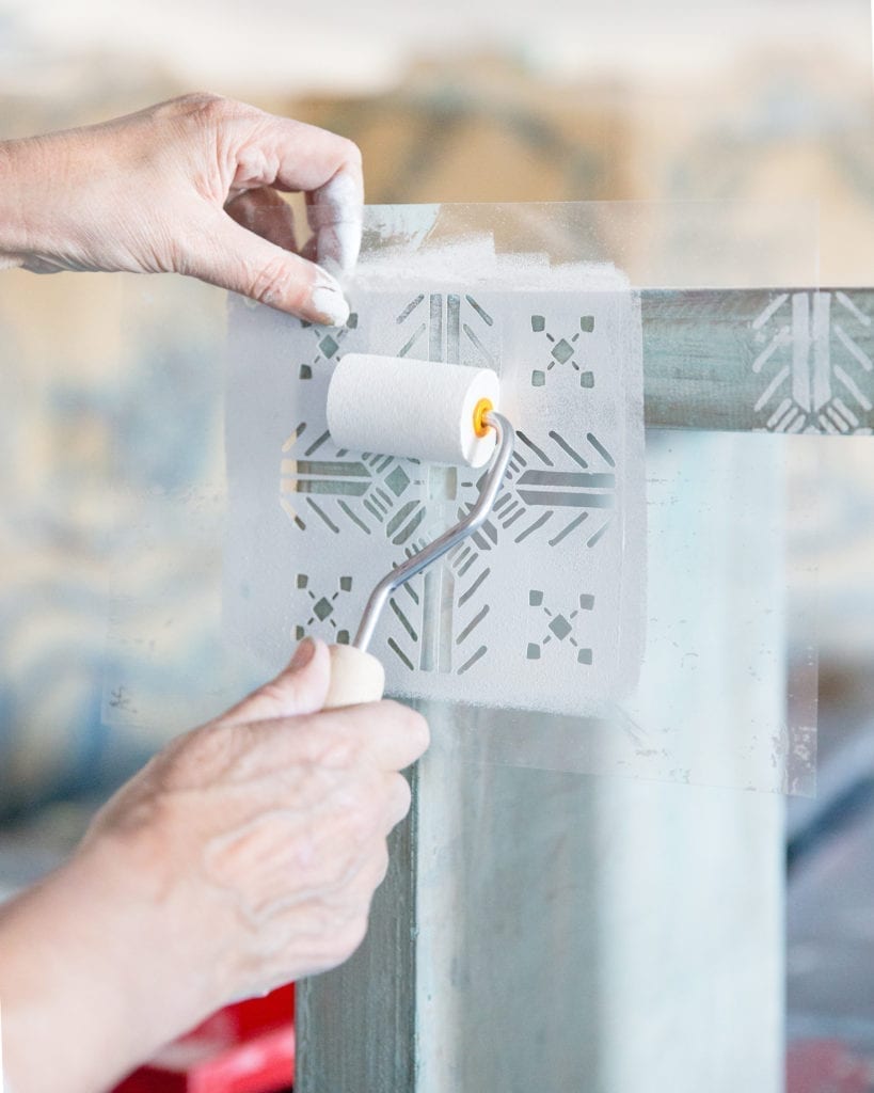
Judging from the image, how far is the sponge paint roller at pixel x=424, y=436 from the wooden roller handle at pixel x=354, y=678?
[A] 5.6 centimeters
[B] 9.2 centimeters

[B] 9.2 centimeters

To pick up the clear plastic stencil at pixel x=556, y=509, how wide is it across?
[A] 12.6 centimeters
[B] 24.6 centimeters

[B] 24.6 centimeters

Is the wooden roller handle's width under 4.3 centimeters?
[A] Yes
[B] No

[A] Yes

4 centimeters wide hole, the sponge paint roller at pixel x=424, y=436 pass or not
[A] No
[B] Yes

[A] No

